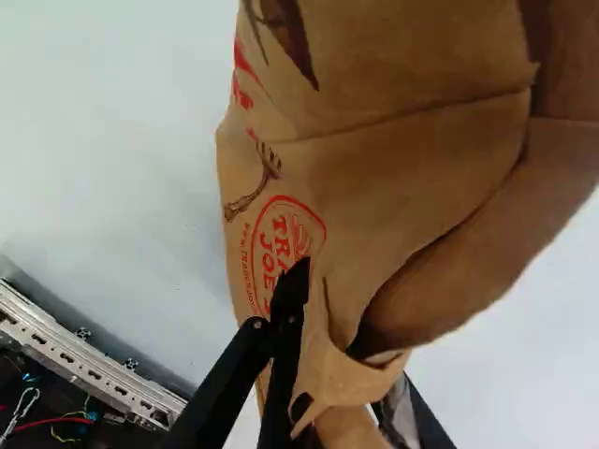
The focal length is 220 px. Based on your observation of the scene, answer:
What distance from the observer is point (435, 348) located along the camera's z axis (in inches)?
19.33

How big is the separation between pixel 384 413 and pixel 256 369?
0.07 metres

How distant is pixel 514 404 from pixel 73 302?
105.6 cm

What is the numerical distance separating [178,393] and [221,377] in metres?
0.54

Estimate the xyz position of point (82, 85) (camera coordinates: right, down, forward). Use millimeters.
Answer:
(-321, -214, 307)

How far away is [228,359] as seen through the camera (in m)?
0.11

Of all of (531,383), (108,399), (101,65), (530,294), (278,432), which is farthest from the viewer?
(531,383)

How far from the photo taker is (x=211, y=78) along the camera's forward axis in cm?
31.8

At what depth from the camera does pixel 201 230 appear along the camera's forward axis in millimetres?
384

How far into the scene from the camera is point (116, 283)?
0.40 metres

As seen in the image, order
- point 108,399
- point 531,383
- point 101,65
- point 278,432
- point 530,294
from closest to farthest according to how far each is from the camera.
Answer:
point 278,432
point 101,65
point 108,399
point 530,294
point 531,383

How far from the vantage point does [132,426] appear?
0.38 metres

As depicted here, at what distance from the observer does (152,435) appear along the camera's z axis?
38.5 cm

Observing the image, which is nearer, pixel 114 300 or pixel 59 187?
pixel 59 187

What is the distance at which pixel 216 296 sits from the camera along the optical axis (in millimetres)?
423

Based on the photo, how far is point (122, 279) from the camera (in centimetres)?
39.9

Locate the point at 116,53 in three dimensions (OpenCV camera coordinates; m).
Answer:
(-0.265, -0.252, 0.300)

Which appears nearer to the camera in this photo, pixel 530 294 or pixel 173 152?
pixel 173 152

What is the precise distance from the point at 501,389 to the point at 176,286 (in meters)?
0.80

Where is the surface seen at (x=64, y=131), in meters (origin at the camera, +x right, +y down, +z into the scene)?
(-0.364, -0.155, 0.323)

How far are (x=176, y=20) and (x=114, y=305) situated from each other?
1.566ft

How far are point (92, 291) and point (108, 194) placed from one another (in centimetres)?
19.1

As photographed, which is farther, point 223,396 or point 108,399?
point 108,399
